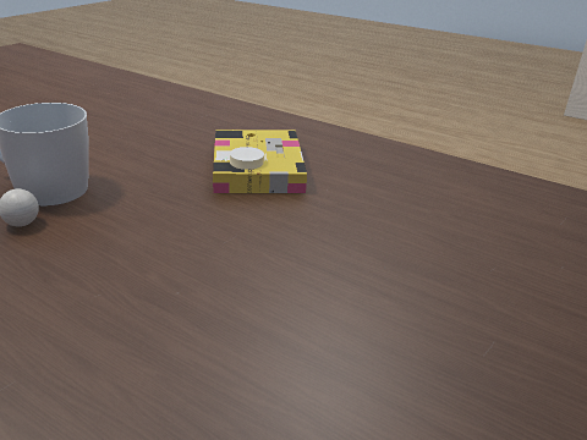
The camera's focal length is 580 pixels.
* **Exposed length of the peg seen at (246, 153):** 11 mm
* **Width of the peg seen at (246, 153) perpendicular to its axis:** 42 mm
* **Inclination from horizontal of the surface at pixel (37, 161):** 85°
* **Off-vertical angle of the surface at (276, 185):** 0°
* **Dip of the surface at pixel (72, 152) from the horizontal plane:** 86°
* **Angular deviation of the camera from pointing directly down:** 60°
